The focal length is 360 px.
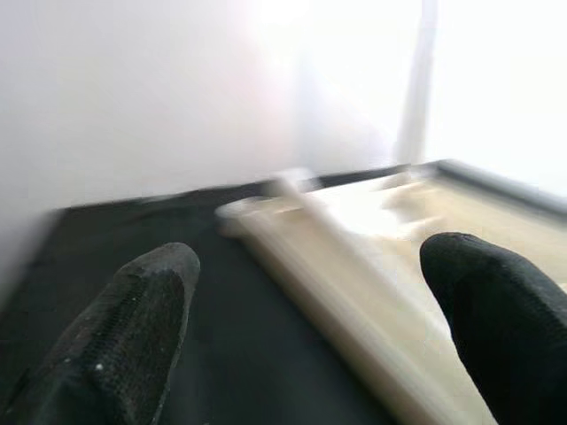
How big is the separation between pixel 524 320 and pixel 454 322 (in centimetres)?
2.1

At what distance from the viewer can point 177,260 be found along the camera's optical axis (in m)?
0.085

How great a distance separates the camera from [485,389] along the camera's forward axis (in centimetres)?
7.3

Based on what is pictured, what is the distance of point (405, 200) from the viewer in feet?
1.849

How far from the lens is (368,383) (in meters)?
0.276

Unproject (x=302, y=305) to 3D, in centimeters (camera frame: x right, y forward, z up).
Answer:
(1.5, 35.2, -9.2)

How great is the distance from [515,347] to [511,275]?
13 millimetres

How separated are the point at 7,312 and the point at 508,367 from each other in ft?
1.395

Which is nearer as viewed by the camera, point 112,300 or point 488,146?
point 112,300

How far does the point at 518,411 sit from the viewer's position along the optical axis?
0.064m

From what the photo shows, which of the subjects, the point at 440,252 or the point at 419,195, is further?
the point at 419,195

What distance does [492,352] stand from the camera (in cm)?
7.1

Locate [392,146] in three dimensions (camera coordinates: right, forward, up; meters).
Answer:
(0.219, 0.745, 0.133)

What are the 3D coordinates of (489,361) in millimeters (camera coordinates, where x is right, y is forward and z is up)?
(41, 72, -30)

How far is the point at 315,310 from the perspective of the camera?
13.34 inches

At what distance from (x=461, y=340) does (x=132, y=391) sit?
69 mm

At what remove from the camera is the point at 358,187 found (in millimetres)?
586

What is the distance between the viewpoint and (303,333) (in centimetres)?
32.2

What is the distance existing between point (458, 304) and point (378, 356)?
227 mm

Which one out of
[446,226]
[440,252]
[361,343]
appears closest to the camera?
[440,252]

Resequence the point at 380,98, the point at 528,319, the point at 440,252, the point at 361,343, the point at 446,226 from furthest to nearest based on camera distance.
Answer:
the point at 380,98, the point at 446,226, the point at 361,343, the point at 440,252, the point at 528,319

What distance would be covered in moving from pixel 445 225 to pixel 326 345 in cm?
28.8

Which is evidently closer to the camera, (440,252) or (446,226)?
(440,252)
